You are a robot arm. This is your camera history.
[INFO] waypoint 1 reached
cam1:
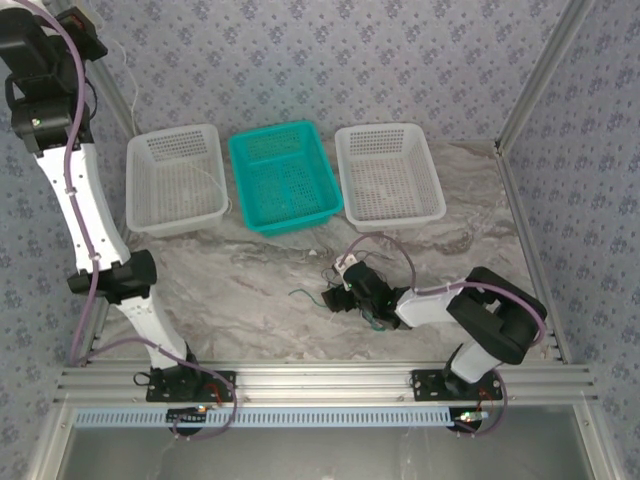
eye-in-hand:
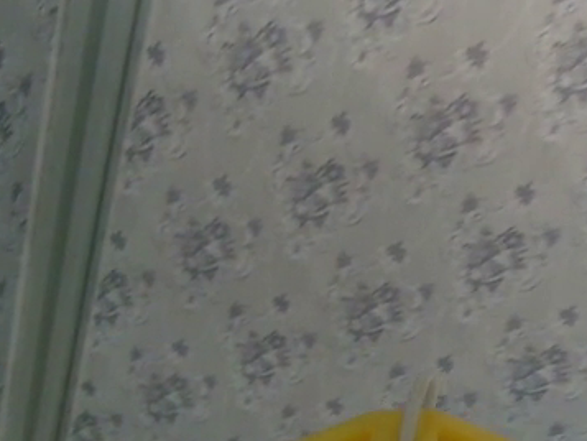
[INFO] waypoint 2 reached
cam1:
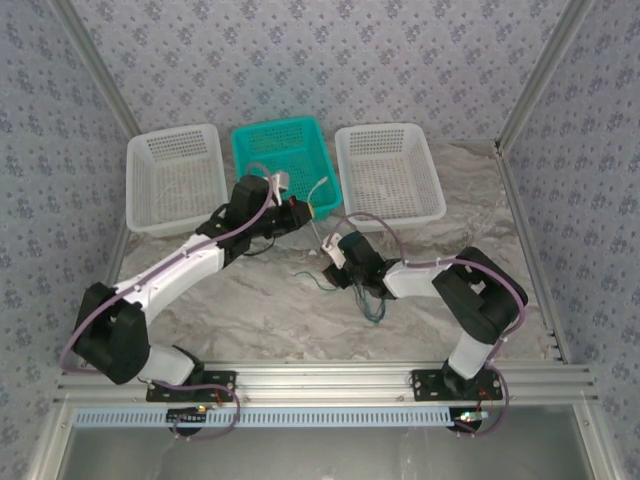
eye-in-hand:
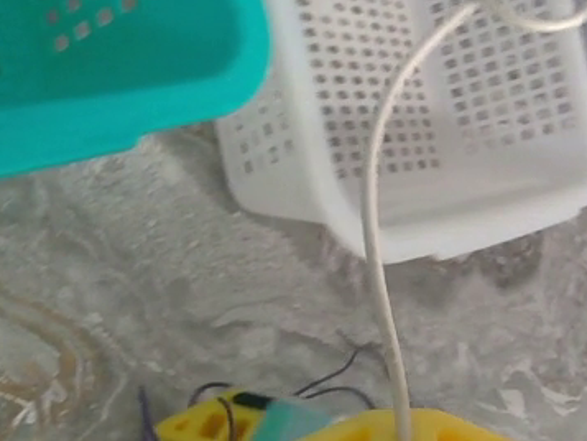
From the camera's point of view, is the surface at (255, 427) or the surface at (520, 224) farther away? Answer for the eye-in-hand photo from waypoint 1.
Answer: The surface at (255, 427) is further.
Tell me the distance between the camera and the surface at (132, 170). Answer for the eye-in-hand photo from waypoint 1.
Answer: Somewhere near 42.6 centimeters.
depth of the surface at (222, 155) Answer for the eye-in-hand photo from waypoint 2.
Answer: Close to 32.8 centimeters.
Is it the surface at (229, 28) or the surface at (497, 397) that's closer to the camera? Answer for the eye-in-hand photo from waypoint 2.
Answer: The surface at (229, 28), it seems.
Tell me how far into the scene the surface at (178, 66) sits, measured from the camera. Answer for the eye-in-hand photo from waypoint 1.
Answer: Roughly 39.2 centimeters from the viewpoint.
